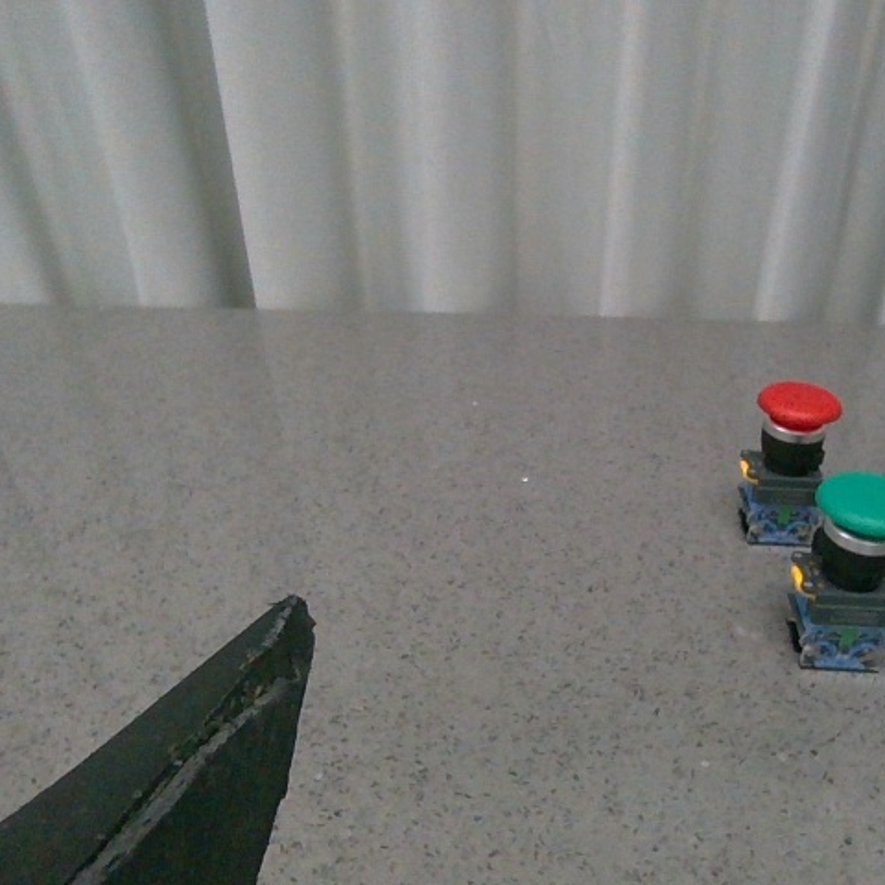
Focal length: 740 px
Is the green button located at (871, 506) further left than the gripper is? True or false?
false
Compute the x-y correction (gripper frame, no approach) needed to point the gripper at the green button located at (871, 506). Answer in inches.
right by 4.3 in / down by 3.1 in
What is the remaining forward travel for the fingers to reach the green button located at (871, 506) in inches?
5.6 in
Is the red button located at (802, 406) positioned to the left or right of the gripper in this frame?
right
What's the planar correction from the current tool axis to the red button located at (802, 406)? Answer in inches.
right by 4.4 in / down by 3.1 in
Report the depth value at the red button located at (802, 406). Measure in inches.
13.2 in
